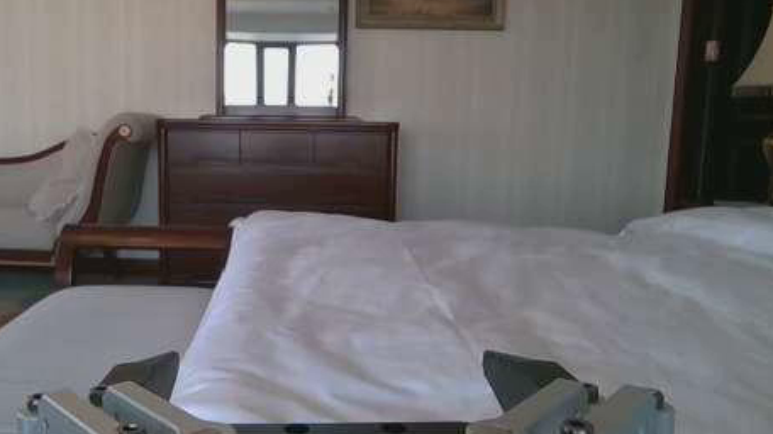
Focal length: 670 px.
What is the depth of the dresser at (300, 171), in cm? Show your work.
Actual size ~ 113.7 cm
Opposite edges: (160, 171), (395, 171)
Size in pixels = 395 - 160 = 235 px
Distance = focal length * actual size / size in pixels = 670 * 113.7 / 235 = 324.2 cm
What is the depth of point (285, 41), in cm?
359.1
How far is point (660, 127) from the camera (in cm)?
365.9
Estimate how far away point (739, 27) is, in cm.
339.6
